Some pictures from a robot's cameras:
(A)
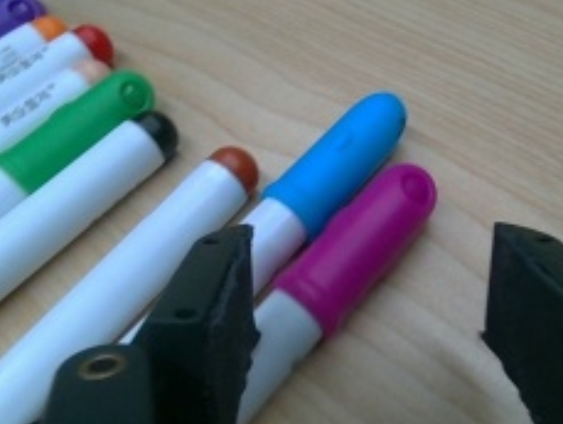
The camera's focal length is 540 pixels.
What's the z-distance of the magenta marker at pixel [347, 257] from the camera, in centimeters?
11.8cm
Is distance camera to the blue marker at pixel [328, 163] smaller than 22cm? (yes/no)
Yes
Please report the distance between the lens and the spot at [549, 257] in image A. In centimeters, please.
7.9cm
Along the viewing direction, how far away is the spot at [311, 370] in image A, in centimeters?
11.9cm
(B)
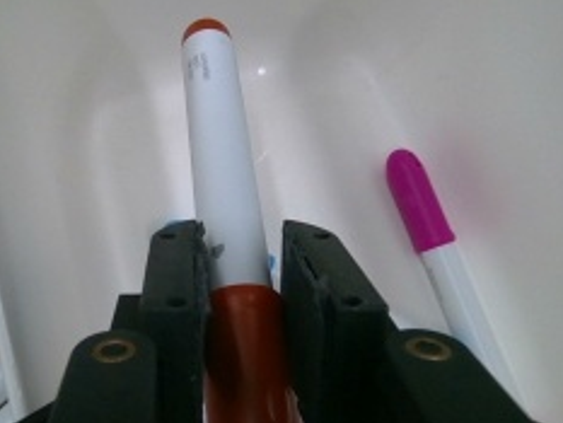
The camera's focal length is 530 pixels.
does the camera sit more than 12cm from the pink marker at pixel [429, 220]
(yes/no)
Yes
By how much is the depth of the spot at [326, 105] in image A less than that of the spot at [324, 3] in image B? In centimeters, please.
6.9cm
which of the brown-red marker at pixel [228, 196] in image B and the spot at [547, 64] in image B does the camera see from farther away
The spot at [547, 64] in image B
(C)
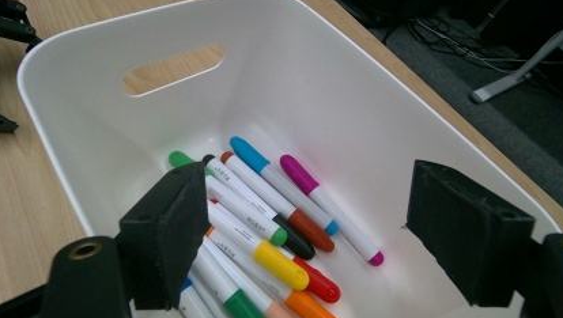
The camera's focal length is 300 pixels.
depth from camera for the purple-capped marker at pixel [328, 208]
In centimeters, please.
28.0cm
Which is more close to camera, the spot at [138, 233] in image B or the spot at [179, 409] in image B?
The spot at [179, 409] in image B
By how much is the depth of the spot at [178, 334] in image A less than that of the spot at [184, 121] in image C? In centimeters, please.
20.4cm
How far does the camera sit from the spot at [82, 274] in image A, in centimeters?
14.1cm
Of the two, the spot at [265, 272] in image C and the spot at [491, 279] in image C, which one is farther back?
The spot at [265, 272] in image C
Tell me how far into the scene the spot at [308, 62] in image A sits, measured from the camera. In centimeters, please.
17.9cm
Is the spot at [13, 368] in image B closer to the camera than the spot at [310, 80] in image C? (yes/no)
Yes
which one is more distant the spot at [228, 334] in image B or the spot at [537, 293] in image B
The spot at [537, 293] in image B
